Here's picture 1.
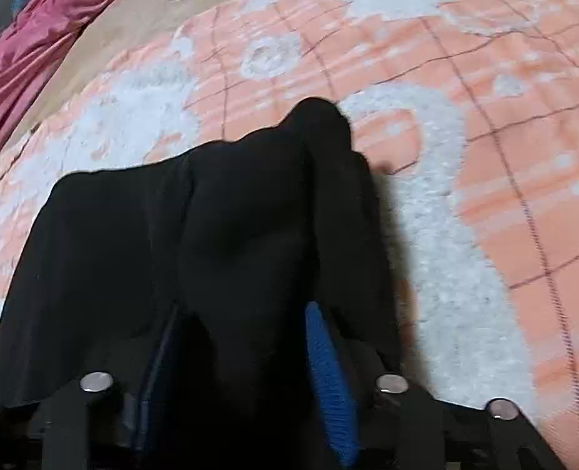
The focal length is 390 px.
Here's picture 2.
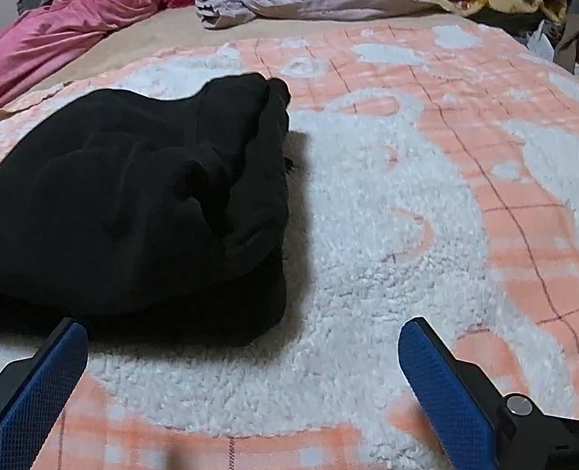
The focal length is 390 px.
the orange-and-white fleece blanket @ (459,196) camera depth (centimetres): 21.6
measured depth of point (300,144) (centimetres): 29.7
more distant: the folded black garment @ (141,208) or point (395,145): point (395,145)
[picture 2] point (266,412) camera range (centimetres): 13.7
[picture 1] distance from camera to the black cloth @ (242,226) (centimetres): 12.7
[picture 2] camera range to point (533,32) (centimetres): 112.9
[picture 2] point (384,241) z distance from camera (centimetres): 19.8
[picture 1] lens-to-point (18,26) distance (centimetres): 99.9
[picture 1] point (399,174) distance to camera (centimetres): 17.5
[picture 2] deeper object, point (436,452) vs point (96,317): point (96,317)
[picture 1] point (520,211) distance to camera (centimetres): 13.7
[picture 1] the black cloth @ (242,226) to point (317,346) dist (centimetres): 4.9
